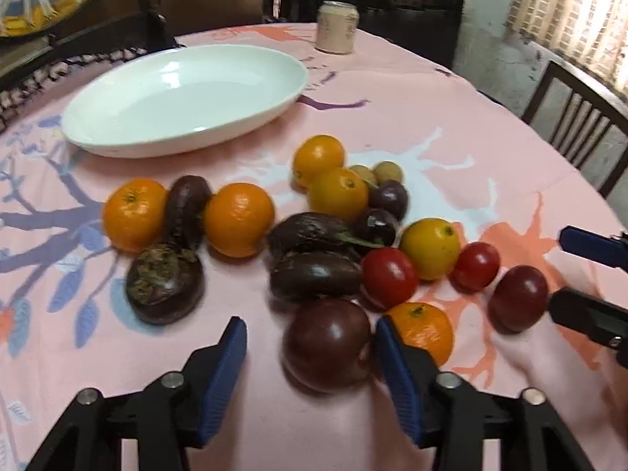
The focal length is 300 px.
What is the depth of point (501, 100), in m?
1.21
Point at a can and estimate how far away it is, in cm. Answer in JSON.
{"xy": [338, 19], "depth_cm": 38.2}
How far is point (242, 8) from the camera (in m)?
0.87
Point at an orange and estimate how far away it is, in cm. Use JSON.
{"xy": [240, 215], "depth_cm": 14.7}
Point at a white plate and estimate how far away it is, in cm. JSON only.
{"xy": [182, 99], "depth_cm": 27.6}
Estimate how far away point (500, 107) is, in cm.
36.9
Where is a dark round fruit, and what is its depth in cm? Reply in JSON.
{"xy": [327, 338], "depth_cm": 10.9}
